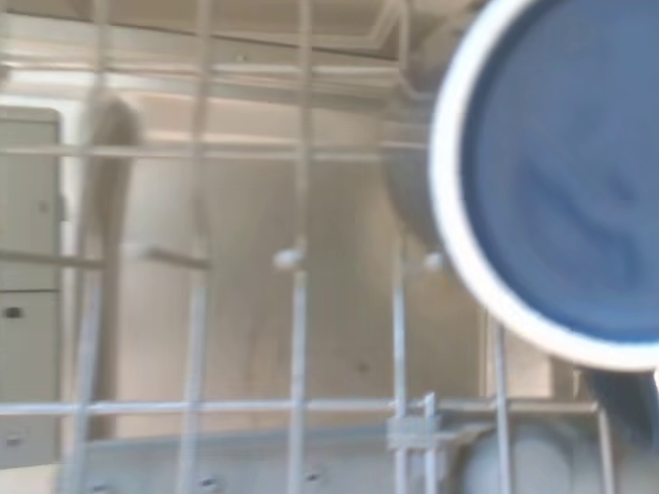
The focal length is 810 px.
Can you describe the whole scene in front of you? I'm looking down into what appears to be an open dishwasher, with pale wires crossing most of the view. A round blue item with a white rim fills the upper right, and there is a grey panel at the left edge. The beige interior shows behind the wires, and everything is rather blurred.
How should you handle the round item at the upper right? Grip it gently by its edge and keep it clear of the wires as you move it.
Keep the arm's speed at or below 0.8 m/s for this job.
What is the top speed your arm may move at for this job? My arm may move at up to 0.8 m/s.
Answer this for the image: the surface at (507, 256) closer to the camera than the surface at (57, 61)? Yep.
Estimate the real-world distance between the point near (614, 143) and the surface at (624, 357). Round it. 4 cm.
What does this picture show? It is a blurry view over a wire dishwasher rack, with a round blue object with a white rim at the upper right.
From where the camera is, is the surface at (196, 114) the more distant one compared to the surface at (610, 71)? Yep.
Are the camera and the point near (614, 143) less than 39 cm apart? Yep.
